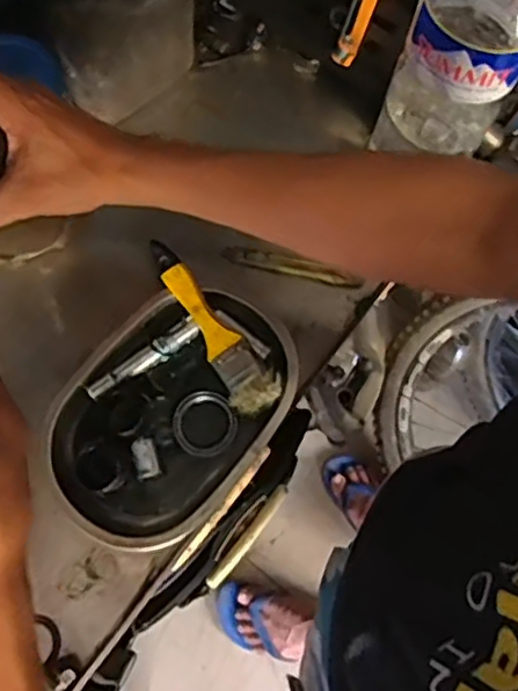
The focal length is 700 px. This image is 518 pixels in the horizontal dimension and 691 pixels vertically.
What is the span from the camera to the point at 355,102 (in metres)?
0.682

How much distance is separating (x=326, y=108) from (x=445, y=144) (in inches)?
5.62

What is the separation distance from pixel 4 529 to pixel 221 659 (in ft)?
3.723

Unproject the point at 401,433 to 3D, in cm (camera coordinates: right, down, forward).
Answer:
(26.1, 15.3, 131.6)

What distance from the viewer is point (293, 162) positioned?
0.420 meters

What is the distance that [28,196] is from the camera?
1.417 feet

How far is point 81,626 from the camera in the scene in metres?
0.564

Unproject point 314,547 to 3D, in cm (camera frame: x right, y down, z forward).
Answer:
(10.5, 37.2, 139.5)

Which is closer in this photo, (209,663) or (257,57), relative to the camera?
(257,57)

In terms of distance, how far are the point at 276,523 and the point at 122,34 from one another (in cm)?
105.1

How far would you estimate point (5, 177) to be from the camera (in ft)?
1.392

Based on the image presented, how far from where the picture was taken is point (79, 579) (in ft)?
1.875

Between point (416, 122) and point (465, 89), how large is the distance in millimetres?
168

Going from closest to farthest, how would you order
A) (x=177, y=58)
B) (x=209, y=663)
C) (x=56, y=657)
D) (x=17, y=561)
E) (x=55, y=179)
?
1. (x=17, y=561)
2. (x=55, y=179)
3. (x=56, y=657)
4. (x=177, y=58)
5. (x=209, y=663)

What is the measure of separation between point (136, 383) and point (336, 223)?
24.9cm

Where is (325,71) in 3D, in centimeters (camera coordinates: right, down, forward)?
(6.8, -28.4, 68.6)

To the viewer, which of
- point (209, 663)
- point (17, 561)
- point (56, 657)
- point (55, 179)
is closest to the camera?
point (17, 561)

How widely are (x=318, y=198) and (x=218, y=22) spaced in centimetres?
39.4

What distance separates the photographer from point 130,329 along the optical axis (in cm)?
61.1

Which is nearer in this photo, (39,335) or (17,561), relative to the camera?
(17,561)

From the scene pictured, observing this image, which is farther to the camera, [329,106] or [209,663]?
[209,663]

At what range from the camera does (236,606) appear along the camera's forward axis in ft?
4.443

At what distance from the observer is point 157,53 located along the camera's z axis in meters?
0.610
